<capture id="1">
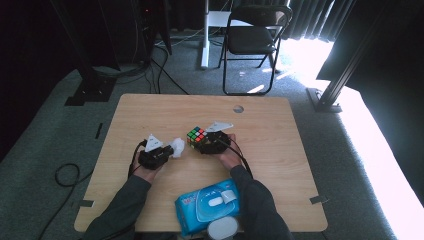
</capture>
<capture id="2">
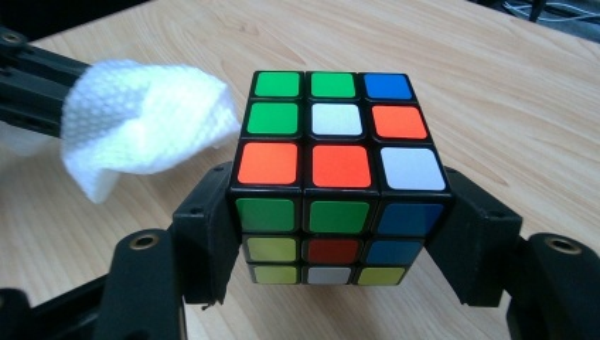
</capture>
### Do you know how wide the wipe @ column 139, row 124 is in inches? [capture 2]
Roughly 2.6 inches.

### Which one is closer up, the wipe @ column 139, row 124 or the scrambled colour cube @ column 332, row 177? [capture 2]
The scrambled colour cube.

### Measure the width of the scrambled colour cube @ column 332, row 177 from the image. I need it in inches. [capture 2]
Roughly 2.0 inches.

